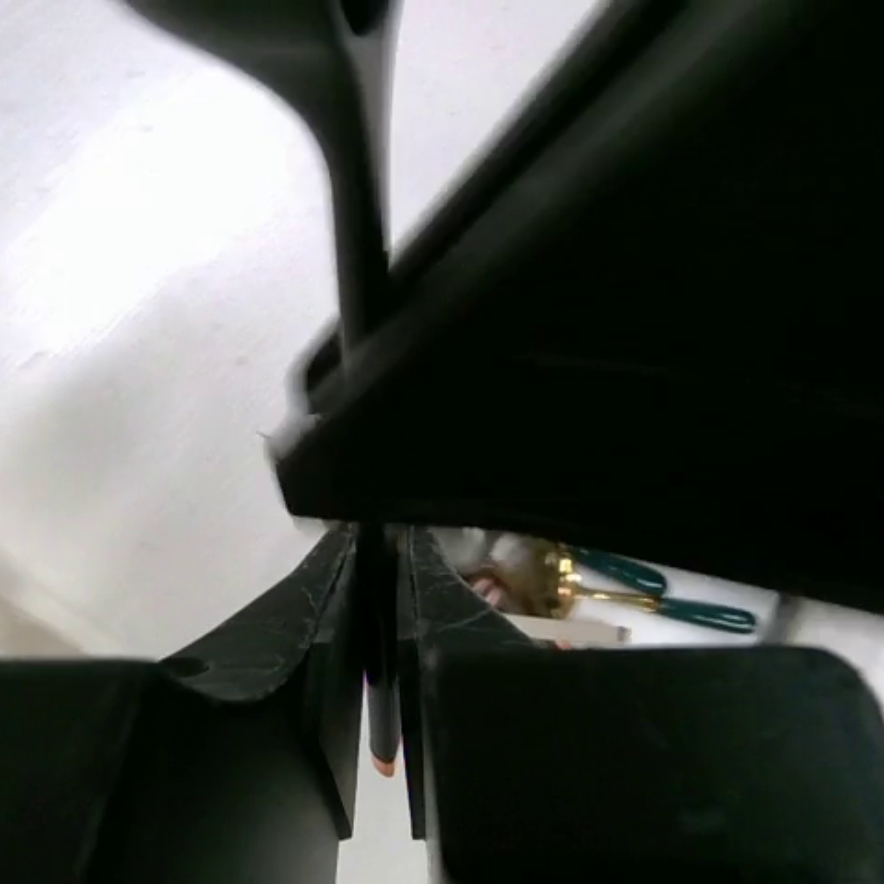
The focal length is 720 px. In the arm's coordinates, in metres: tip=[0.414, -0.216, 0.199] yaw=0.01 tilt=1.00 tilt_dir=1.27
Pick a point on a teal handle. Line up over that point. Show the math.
Teal handle: pixel (724, 617)
Spot straight below the gripper: (380, 530)
Offset right in the picture: about 0.305 m
Offset up in the picture: about -0.076 m
Picture right, in the arm's axes = (cos(yaw), sin(yaw)) = (cos(0.01), sin(0.01)) = (1.000, 0.010)
Picture up, in the arm's axes = (-sin(yaw), cos(yaw)) = (-0.010, 1.000)
Move = offset right * picture right + offset up * picture up = 0.305 * (1.000, 0.010) + (-0.076) * (-0.010, 1.000) = (0.306, -0.073) m
Target = tip + move = (0.414, -0.216) + (0.306, -0.073) = (0.720, -0.289) m
Distance to move = sqrt(0.306^2 + (-0.073)^2) = 0.315 m
Lined up before the move (within 0.02 m)? 0.315 >= 0.02, so no
